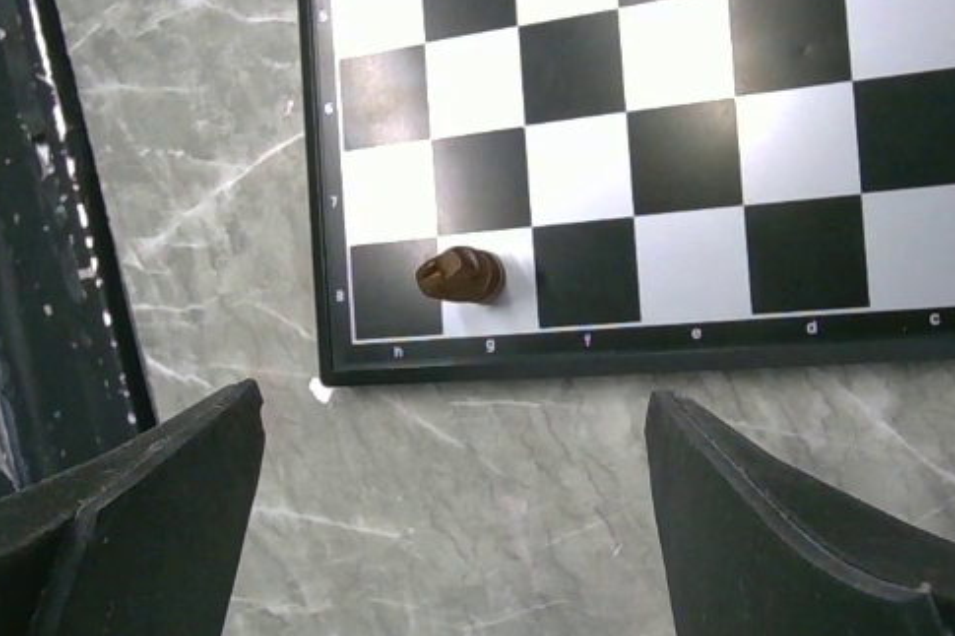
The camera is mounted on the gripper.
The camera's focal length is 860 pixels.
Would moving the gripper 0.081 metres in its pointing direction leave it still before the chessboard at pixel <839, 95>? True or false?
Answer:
True
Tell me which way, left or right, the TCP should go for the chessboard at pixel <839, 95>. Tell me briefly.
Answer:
Right.
